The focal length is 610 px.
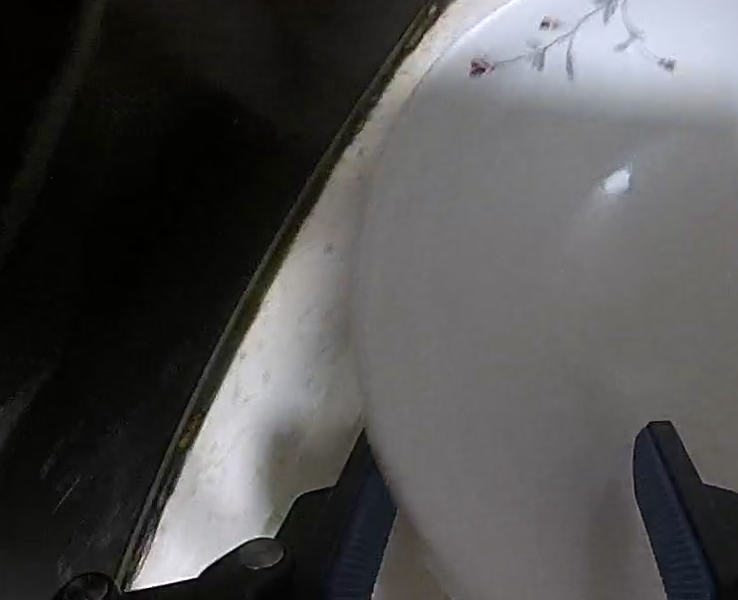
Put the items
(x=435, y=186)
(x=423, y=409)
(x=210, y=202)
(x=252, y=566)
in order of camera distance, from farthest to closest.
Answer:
(x=210, y=202), (x=435, y=186), (x=423, y=409), (x=252, y=566)

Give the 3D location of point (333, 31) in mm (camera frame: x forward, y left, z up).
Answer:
(189, 15, 88)

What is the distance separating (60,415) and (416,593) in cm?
10.9

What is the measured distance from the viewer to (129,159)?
7.05 inches

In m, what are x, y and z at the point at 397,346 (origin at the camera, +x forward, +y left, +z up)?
(0.123, -0.006, -0.009)

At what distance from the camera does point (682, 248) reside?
0.15 metres

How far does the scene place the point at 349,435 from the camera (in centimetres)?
15.4

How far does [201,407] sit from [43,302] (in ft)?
0.20

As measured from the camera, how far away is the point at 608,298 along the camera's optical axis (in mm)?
148

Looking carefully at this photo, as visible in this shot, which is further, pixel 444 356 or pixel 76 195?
pixel 76 195

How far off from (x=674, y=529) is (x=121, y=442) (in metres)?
0.14

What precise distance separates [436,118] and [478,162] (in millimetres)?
16

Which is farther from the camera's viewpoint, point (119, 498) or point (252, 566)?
point (119, 498)

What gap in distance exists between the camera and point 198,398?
16.0 cm

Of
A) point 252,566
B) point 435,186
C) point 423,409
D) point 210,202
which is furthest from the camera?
point 210,202

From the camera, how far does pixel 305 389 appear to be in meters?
0.16

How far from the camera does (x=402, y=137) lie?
13.7 centimetres

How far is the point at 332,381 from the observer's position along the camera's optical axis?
0.520ft

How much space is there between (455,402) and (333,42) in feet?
0.41

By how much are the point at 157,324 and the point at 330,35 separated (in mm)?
106

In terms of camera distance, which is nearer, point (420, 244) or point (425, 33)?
point (420, 244)

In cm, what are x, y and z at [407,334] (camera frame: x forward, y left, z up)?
(12.5, -0.8, -0.7)

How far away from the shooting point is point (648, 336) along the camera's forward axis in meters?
0.14
